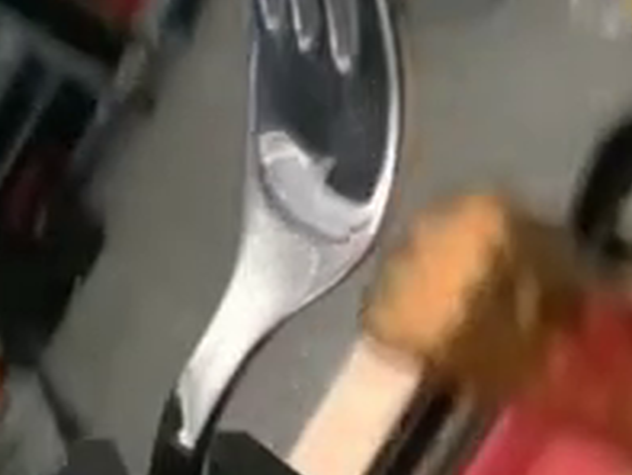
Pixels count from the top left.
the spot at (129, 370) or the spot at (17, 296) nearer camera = The spot at (129, 370)
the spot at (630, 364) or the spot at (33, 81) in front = The spot at (630, 364)
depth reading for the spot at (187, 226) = 3.36 metres
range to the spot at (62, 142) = 3.99 metres
